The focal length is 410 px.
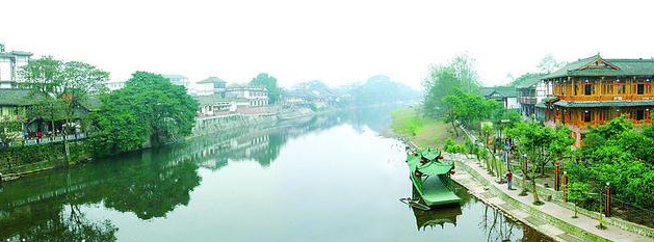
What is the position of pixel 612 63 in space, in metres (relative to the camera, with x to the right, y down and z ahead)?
(20.08, -4.01, 28.11)

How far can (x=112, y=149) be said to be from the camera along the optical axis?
40.2 m

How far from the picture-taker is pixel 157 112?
4479cm

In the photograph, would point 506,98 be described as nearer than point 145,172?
No

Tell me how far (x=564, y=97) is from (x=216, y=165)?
2818 cm

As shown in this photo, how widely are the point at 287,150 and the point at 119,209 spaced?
22.2 meters

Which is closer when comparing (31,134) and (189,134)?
(31,134)

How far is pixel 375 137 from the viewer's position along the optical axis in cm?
5333

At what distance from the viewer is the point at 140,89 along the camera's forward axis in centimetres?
4608

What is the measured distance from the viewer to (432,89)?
5873 centimetres

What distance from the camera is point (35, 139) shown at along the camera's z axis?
113ft

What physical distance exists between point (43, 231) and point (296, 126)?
52.8m

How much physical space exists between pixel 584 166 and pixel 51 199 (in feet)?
95.8

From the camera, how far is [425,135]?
46.5 meters

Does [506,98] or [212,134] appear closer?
[506,98]

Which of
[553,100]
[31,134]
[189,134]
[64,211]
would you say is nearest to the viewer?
[64,211]

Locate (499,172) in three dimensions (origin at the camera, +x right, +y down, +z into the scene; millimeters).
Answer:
(10423, 3123, 24561)

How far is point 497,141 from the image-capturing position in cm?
3173

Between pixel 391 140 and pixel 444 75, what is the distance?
13556 mm

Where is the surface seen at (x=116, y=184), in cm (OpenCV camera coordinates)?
(-1457, 439, 2936)

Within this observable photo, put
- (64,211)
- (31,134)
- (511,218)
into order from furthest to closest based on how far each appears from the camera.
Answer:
(31,134) > (64,211) > (511,218)

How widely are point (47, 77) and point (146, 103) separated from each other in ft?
30.9

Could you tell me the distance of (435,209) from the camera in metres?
20.8
